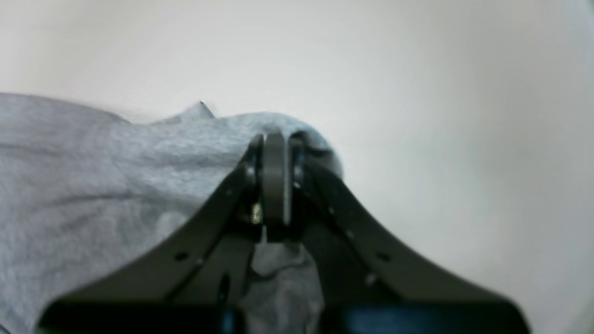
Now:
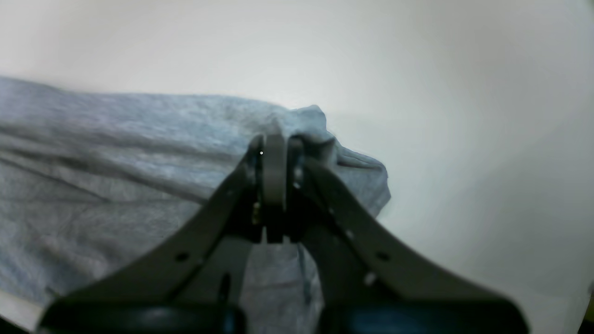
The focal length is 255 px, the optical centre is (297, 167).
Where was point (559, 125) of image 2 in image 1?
out of view
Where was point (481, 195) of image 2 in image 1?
out of view
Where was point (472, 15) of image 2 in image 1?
[501, 176]
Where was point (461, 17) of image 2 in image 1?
[487, 180]
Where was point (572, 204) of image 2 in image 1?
out of view
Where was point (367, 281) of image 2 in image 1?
on the gripper
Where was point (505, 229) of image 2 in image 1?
out of view
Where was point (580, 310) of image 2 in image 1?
out of view
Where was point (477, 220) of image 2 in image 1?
out of view
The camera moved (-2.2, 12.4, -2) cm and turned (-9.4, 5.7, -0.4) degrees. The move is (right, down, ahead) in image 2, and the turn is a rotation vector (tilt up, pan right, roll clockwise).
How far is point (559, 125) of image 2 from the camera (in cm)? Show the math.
Same point in image 1: out of view, so can't triangulate
Depth by eye ~ 26.0 cm
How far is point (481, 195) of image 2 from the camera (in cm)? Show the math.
Same point in image 1: out of view, so can't triangulate
Depth by eye ~ 25.3 cm
